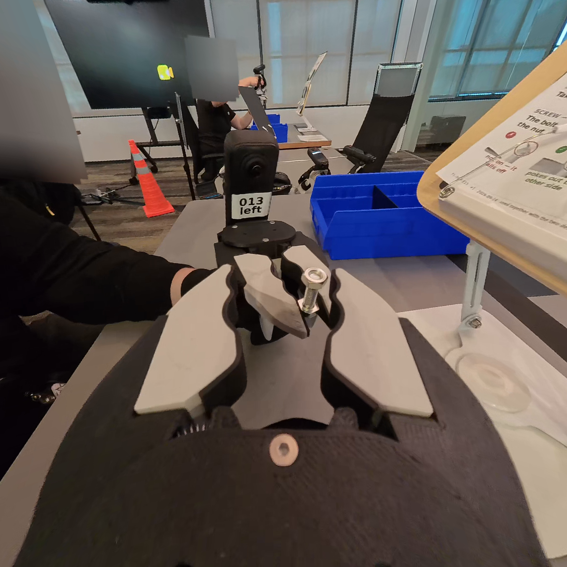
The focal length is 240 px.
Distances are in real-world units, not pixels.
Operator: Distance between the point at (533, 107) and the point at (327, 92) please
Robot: 5282 mm
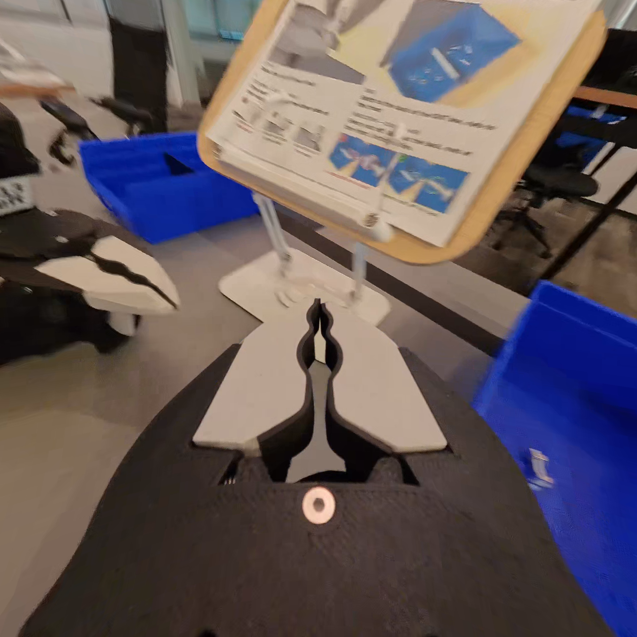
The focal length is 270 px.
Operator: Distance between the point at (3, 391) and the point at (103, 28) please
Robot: 5566 mm
